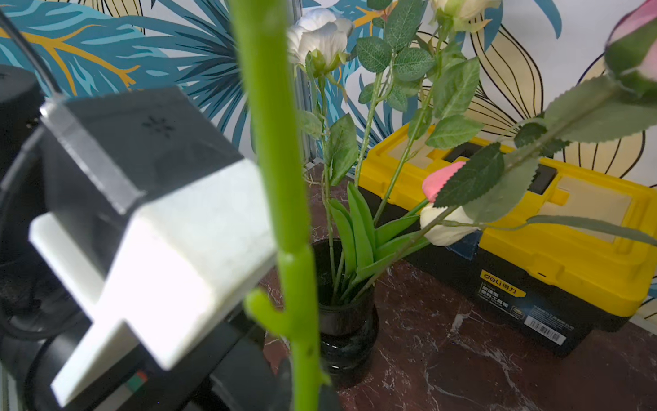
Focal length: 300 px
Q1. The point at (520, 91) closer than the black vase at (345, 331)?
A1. Nope.

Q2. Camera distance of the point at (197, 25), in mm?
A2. 547 mm.

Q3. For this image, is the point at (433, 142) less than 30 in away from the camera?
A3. Yep.

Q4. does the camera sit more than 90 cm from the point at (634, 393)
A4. Nope.

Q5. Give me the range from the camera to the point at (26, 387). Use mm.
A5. 110 mm.

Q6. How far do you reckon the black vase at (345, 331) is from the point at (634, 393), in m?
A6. 0.368 m.

